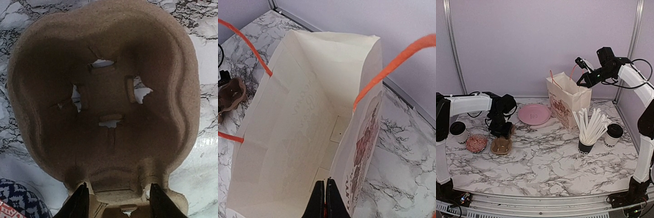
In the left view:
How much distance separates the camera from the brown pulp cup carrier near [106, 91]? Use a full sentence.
Relative to the camera, the brown pulp cup carrier near [106, 91] sits at a depth of 0.113 metres.

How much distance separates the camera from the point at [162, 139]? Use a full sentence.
Relative to the camera, the point at [162, 139] sits at a depth of 0.087 metres.

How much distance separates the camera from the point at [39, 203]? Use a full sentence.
Relative to the camera, the point at [39, 203] sits at a depth of 0.124 metres.

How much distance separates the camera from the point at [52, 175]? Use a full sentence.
Relative to the camera, the point at [52, 175] sits at a depth of 0.087 metres.

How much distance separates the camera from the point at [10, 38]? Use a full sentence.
Relative to the camera, the point at [10, 38] sits at a depth of 0.110 metres.

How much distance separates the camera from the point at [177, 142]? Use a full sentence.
Relative to the camera, the point at [177, 142] sits at a depth of 0.077 metres.

